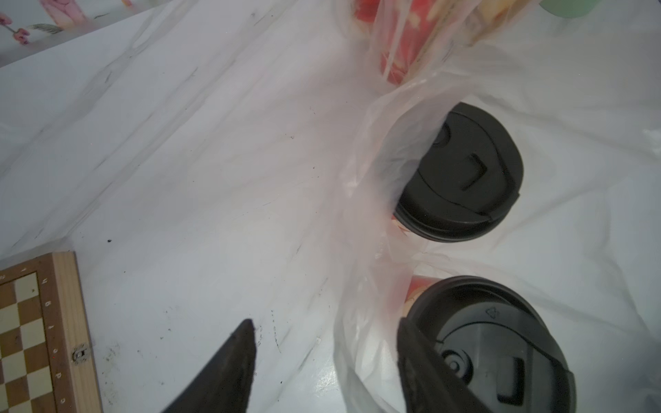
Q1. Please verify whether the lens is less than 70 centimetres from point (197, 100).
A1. Yes.

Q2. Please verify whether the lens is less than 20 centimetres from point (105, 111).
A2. No.

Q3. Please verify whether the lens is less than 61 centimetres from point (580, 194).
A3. Yes.

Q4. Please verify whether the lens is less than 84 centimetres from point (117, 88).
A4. Yes.

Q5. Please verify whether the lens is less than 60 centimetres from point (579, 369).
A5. Yes.

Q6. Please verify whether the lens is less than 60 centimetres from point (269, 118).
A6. Yes.

